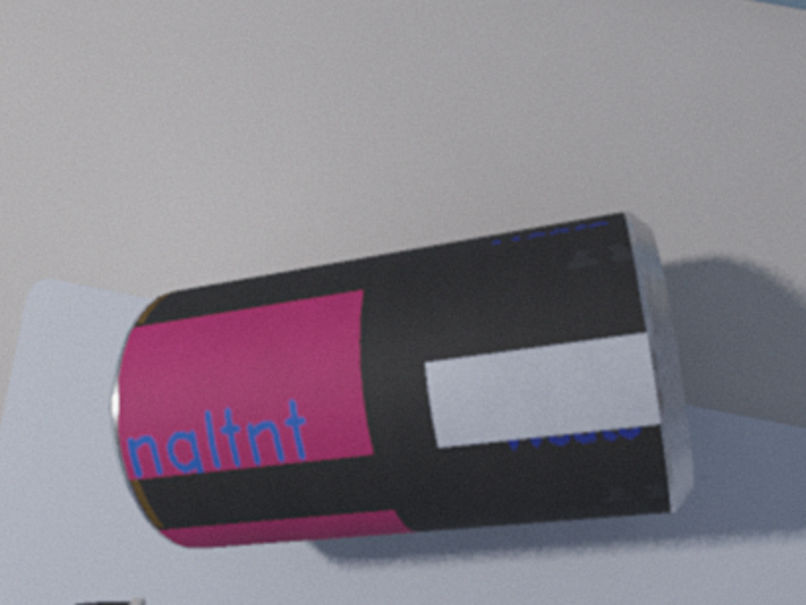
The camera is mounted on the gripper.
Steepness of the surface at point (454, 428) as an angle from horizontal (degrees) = 17
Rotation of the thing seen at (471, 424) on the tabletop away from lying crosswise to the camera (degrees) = 7
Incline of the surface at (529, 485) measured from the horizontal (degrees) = 42
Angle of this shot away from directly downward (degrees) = 17
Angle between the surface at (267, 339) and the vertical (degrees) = 66
